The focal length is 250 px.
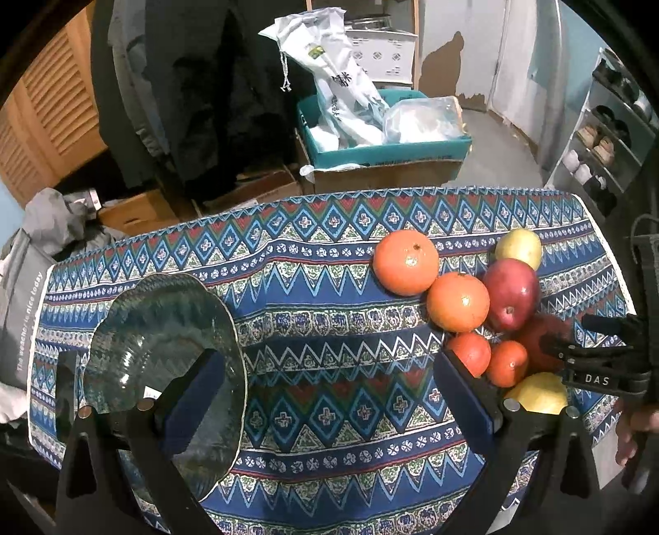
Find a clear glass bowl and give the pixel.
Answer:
[165, 329]

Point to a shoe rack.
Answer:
(610, 132)

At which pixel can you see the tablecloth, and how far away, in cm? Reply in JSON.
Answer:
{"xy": [330, 288], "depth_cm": 25.4}

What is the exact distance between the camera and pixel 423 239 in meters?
0.230

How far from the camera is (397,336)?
237 millimetres

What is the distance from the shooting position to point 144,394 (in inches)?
8.48

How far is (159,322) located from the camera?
0.244 meters

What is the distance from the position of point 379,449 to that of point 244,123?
2.082 feet

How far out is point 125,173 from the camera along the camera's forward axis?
0.432 meters

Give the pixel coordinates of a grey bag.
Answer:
[25, 296]

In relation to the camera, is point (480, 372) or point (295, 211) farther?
point (295, 211)

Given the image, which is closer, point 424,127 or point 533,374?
point 533,374

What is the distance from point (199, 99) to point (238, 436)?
538 mm

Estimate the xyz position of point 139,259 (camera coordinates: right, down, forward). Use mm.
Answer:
(-273, -26, 293)

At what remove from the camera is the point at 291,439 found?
0.172 meters

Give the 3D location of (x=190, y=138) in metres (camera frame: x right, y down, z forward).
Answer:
(-0.274, -0.277, 0.396)

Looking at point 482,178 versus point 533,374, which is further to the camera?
point 482,178

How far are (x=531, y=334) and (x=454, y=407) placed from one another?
0.192 meters

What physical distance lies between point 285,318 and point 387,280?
3.99 inches

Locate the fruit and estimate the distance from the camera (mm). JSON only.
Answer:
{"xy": [457, 303], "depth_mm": 202}

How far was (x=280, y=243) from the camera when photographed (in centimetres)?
26.0

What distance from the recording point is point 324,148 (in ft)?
1.556
